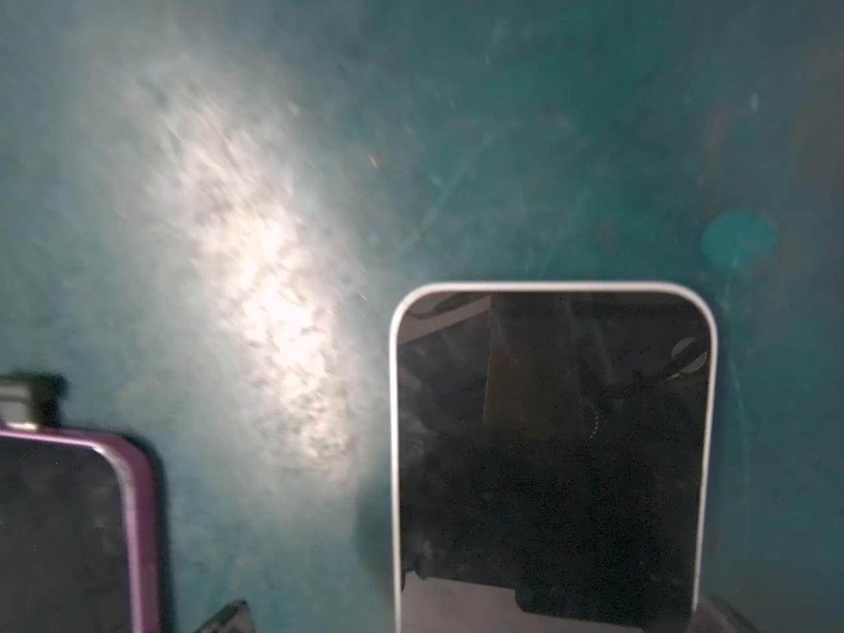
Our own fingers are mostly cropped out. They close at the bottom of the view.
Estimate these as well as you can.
The purple-edged phone: how far in front of the fingers, along the direction the hand points in inches?
1.4
In which direction and by how much should the end effector translate sideways to align with the purple-edged phone in inches? Count right as positive.
-4.9
